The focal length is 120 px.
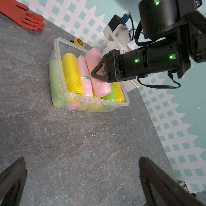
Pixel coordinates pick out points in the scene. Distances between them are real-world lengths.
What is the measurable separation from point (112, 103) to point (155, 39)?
207 mm

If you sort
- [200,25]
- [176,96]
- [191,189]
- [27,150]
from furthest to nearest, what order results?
[176,96]
[191,189]
[27,150]
[200,25]

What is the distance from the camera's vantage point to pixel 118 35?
0.292 meters

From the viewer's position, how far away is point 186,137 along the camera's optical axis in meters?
0.743

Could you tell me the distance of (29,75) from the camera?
11.92 inches

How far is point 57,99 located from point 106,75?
0.140 m

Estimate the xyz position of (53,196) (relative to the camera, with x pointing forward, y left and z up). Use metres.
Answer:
(0.231, 0.105, -0.185)

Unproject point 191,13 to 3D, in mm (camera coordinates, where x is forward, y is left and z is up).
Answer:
(189, -124, 120)

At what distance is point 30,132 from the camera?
245 mm

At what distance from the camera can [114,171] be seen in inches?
15.21

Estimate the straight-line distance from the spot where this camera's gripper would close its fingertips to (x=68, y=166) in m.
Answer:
0.223

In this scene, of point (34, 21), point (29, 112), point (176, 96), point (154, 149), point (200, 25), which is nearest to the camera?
point (200, 25)

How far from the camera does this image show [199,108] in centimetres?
72.6

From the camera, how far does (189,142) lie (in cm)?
72.9

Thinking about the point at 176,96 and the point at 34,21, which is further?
the point at 176,96

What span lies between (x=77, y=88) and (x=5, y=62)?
0.210 m

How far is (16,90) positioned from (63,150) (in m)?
0.189

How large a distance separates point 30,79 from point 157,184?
0.347 m

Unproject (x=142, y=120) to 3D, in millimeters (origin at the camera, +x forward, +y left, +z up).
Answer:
(706, -212, -90)

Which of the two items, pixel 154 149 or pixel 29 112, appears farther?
pixel 154 149

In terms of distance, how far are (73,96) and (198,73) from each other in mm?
782

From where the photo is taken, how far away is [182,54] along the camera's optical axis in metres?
0.217

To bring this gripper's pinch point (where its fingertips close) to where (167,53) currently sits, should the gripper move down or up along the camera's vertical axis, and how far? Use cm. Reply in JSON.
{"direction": "up", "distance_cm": 12.8}

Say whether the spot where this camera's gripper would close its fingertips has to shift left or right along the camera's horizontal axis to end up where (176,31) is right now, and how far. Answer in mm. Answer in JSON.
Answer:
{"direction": "right", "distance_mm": 129}

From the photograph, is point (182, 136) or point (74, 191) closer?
point (74, 191)

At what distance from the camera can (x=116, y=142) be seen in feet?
1.499

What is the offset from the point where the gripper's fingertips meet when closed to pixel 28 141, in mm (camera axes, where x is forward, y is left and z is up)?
(140, 151, -34)
